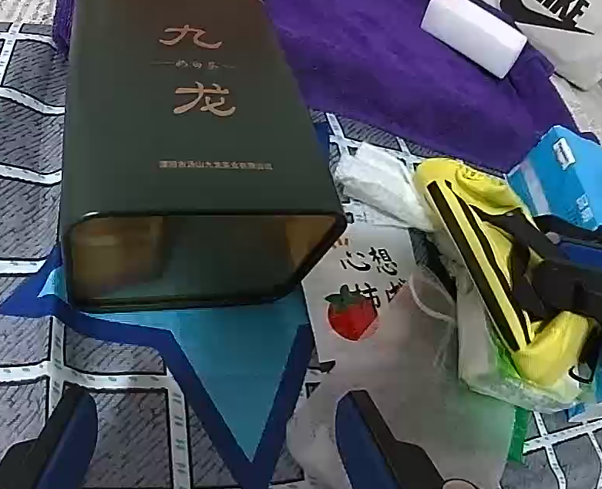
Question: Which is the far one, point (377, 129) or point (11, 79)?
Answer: point (377, 129)

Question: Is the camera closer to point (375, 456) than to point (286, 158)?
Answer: yep

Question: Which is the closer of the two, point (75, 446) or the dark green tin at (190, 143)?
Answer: point (75, 446)

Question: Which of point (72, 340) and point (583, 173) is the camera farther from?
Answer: point (583, 173)

